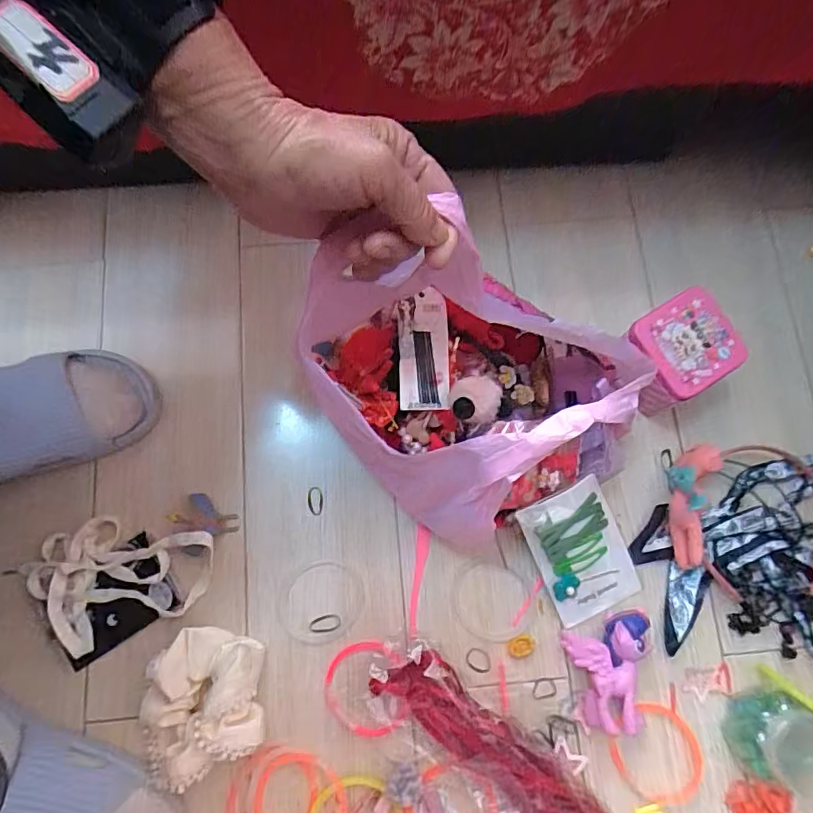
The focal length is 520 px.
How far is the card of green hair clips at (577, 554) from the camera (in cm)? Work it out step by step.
Edge pixels: (554, 495), (606, 612)
Actual size ≈ 10.5 cm
Size in the image = √((606 - 554)² + (612 - 495)²) = 128 px
Depth = focal length · actual size / size in the image = 520 · 10.5 / 128 = 42.7 cm
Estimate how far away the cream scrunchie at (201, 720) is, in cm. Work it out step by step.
Edge pixels: (182, 628), (182, 794)
Actual size ≈ 12.7 cm
Size in the image = 794 - 628 = 166 px
Depth = focal length · actual size / size in the image = 520 · 12.7 / 166 = 39.8 cm
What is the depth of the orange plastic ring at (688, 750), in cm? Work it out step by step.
Edge pixels: (660, 702), (660, 806)
Actual size ≈ 8.2 cm
Size in the image = 806 - 702 = 104 px
Depth = focal length · actual size / size in the image = 520 · 8.2 / 104 = 41.0 cm
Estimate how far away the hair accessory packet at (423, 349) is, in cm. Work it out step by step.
Edge pixels: (425, 289), (427, 411)
Actual size ≈ 9.4 cm
Size in the image = √((427 - 425)² + (411 - 289)²) = 122 px
Depth = focal length · actual size / size in the image = 520 · 9.4 / 122 = 40.1 cm
